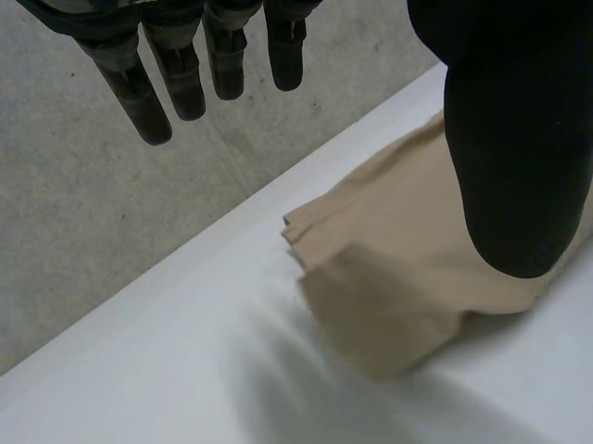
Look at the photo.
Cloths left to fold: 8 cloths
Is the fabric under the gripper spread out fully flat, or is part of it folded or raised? Part of it is folded or raised rather than lying fully flat.
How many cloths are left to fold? There are 8 cloths left to fold.
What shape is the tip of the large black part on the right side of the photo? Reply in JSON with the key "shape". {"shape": "rounded"}
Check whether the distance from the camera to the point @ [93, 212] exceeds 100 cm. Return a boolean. False
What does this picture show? A black robotic hand or gripper is above a tan cloth on a white surface, with a grey, concrete-like surface beyond the edge.
